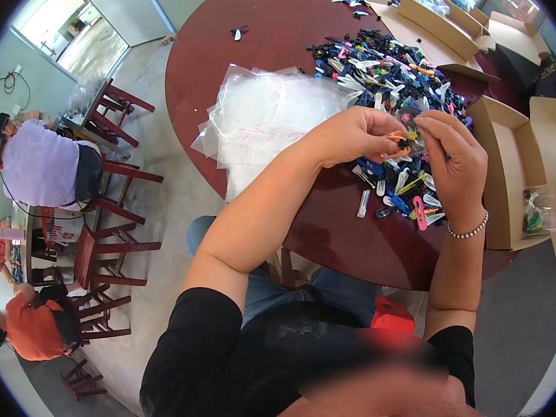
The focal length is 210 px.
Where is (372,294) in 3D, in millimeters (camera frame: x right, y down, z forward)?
(267, 245, 529)

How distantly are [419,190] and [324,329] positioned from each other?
26.4 cm

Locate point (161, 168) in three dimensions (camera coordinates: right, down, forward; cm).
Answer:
(-82.5, -28.4, 134.2)

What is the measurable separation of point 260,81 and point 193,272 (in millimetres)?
353

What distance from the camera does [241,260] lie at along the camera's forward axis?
28.4 centimetres

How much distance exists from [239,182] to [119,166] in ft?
4.20

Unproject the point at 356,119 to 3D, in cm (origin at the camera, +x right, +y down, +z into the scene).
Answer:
(9.3, -10.6, 22.5)

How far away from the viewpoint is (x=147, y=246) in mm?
1121

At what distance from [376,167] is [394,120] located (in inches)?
3.37

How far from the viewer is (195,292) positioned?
9.58 inches

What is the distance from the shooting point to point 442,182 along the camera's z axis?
17.2 centimetres

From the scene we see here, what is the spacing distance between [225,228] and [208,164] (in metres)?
0.14

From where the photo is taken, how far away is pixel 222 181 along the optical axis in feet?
1.16

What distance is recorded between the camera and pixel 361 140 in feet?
0.74

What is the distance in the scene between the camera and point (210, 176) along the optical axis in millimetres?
356

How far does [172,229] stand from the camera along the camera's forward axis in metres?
1.24

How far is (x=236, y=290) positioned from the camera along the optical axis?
0.922 feet
